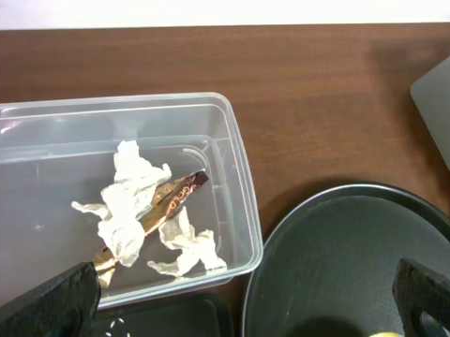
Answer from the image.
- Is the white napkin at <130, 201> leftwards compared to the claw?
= Yes
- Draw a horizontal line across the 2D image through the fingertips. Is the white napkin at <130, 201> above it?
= Yes
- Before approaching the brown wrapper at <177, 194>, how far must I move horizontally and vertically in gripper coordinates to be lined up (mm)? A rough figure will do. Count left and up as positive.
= [81, -107]
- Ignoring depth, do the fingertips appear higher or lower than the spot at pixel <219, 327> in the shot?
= Higher
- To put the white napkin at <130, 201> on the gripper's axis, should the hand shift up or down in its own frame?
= down
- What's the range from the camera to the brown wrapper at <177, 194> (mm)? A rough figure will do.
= 349
